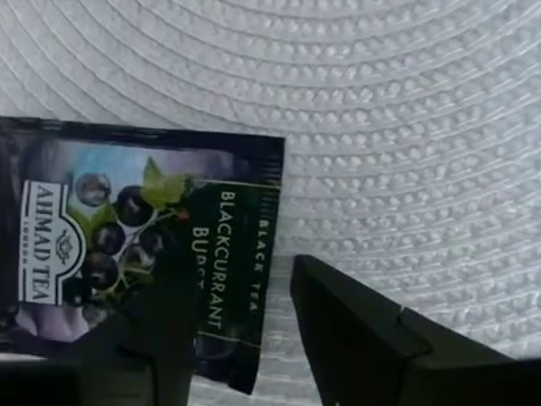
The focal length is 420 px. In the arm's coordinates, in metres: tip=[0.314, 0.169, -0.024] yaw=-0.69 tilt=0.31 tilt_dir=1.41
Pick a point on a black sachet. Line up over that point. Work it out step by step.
Black sachet: at (131, 266)
Where the gripper would land: (253, 271)
Error right in the image ≈ -0.026 m
Error up in the image ≈ 0.005 m
Image right, in the arm's axes = (cos(yaw), sin(yaw)) = (cos(-0.69), sin(-0.69)) = (0.771, -0.637)
Image up, in the arm's axes = (-sin(yaw), cos(yaw)) = (0.637, 0.771)
Move = error right * image right + error up * image up = -0.026 * (0.771, -0.637) + 0.005 * (0.637, 0.771) = (-0.017, 0.020) m
New position = tip + move = (0.314, 0.169) + (-0.017, 0.020) = (0.297, 0.189) m
Distance to move = sqrt((-0.017)^2 + 0.020^2) = 0.026 m
Lined up before moving (within 0.02 m)? 0.026 >= 0.02, so no
